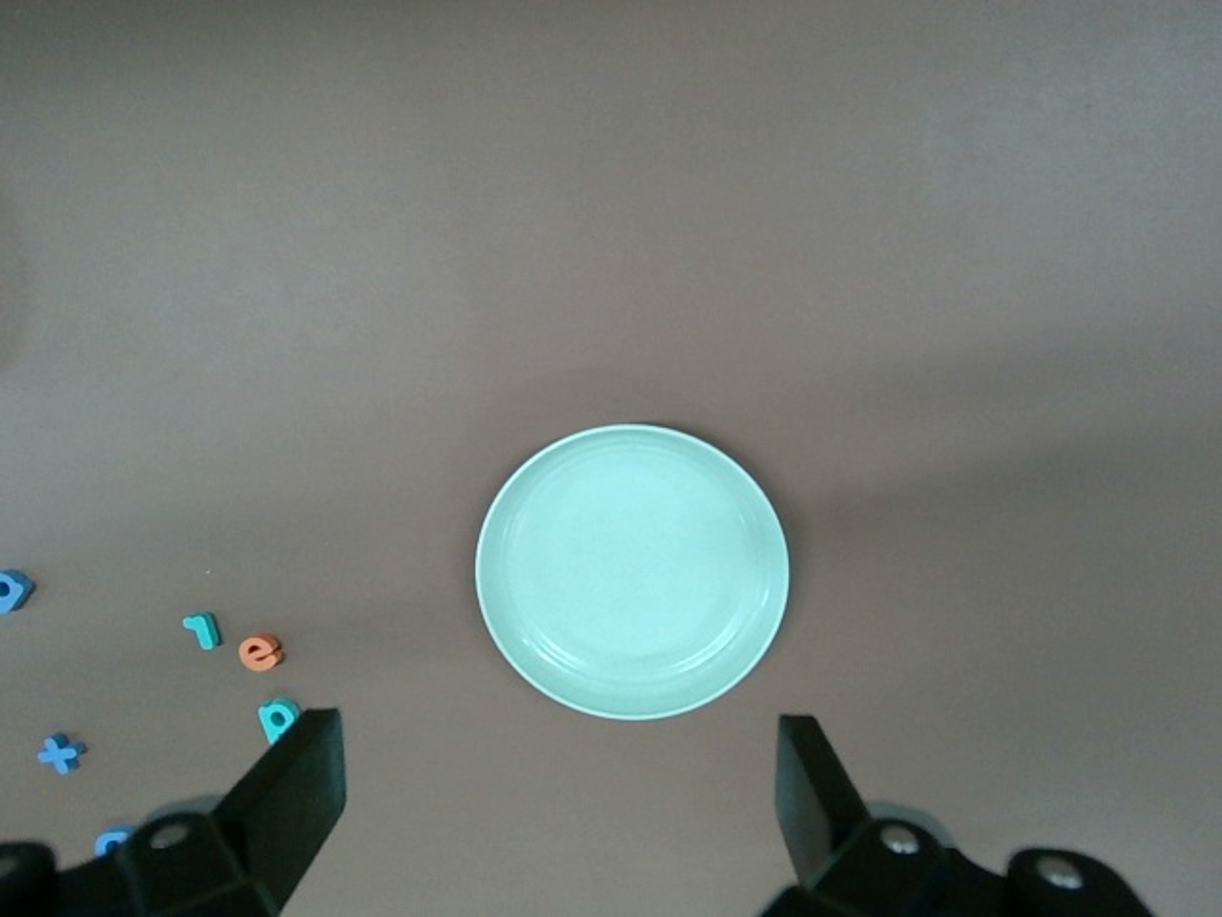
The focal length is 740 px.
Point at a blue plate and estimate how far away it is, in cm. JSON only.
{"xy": [634, 558], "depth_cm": 48.5}
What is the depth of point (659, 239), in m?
0.44
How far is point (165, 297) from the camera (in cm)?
46.5
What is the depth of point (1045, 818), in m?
0.51
